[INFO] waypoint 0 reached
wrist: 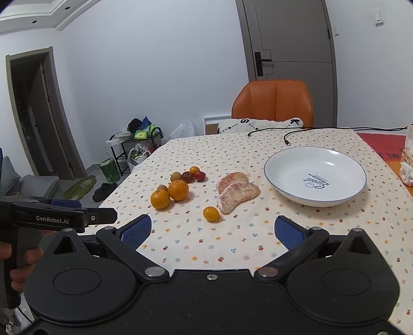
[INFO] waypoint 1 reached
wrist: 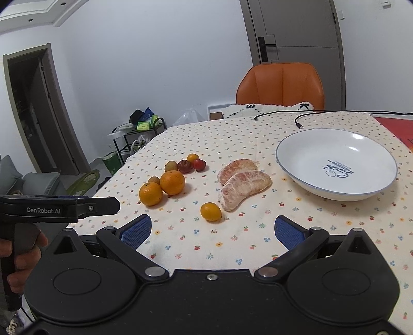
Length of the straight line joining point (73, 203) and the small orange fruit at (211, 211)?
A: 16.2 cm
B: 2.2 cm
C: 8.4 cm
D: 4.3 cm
A
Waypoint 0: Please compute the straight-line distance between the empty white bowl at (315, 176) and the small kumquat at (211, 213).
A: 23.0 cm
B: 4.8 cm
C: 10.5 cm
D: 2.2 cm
A
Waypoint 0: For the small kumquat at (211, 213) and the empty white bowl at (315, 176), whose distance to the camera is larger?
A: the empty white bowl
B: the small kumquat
A
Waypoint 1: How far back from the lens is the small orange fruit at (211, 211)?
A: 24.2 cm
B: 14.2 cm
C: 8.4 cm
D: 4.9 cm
A
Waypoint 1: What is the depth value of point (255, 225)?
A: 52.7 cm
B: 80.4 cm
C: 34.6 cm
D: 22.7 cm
D
